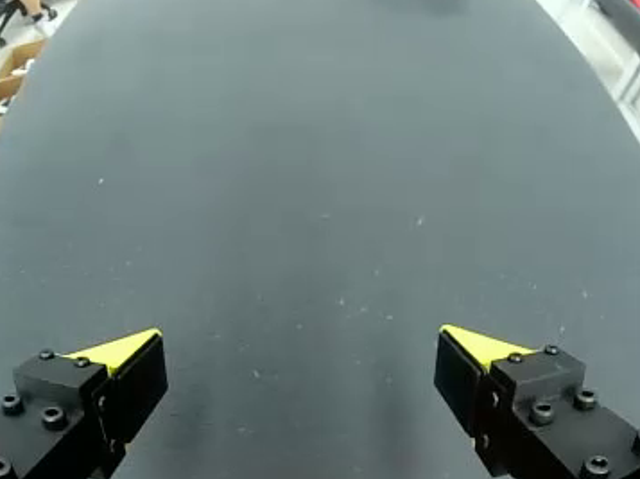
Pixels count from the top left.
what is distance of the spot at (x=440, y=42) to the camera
Around 13.8in.
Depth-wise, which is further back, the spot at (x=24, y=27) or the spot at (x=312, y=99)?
I think the spot at (x=24, y=27).
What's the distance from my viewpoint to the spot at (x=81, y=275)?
8.1in from the camera.
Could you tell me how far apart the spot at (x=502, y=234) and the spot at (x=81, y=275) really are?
Estimated: 11.1in.
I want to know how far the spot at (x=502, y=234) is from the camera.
Approximately 9.6in.
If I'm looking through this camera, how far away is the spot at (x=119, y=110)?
It's 10.7in away.
